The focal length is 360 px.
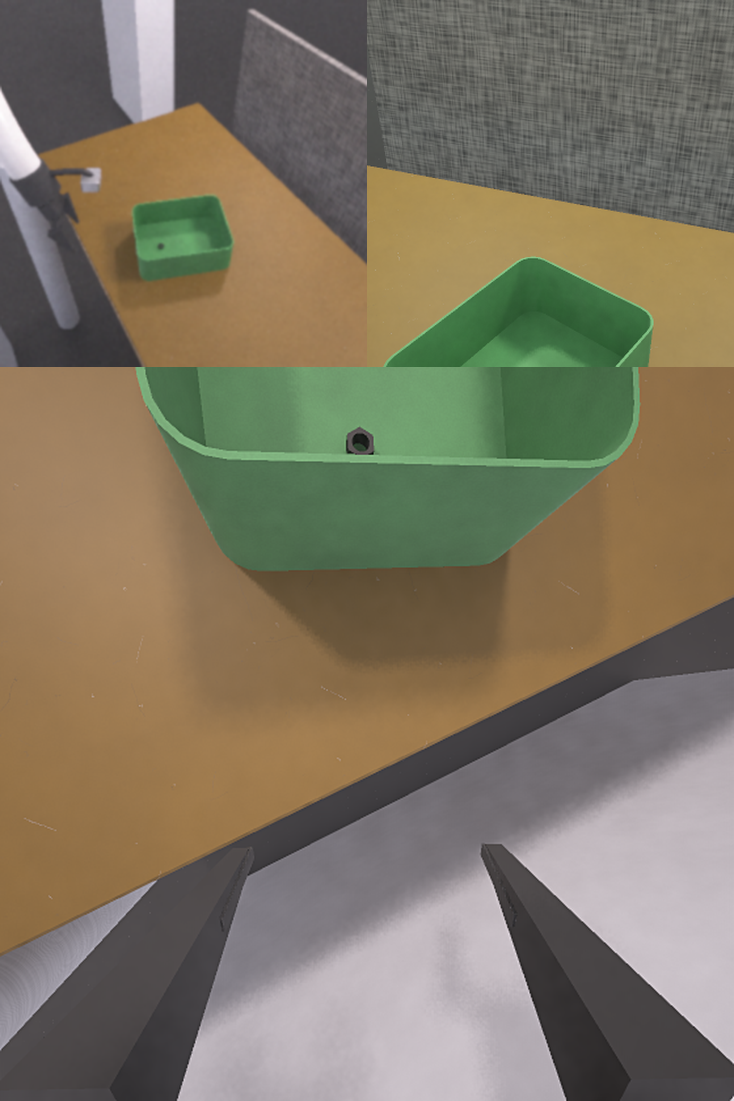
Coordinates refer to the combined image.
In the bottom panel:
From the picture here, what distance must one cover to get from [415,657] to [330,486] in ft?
0.307

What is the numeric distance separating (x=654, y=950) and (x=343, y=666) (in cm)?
43.2

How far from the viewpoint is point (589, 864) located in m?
0.513

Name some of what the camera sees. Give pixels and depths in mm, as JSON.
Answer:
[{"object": "nut", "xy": [361, 439], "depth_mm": 179}]

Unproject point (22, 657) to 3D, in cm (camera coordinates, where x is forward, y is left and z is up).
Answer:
(16.3, 15.7, 3.5)

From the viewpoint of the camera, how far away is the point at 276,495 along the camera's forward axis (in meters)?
0.120

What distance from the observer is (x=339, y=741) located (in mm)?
189

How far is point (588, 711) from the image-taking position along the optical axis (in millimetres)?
1171

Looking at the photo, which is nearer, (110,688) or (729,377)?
(110,688)

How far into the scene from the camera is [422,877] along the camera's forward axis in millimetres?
665

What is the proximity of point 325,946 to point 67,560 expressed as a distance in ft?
2.015

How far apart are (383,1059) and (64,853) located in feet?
1.265

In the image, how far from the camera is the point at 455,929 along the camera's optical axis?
0.504m

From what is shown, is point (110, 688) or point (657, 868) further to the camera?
point (657, 868)

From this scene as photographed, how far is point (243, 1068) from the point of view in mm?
438

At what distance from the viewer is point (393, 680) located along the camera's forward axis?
7.58 inches

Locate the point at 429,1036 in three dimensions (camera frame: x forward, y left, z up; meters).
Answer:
(0.377, -0.066, -0.319)
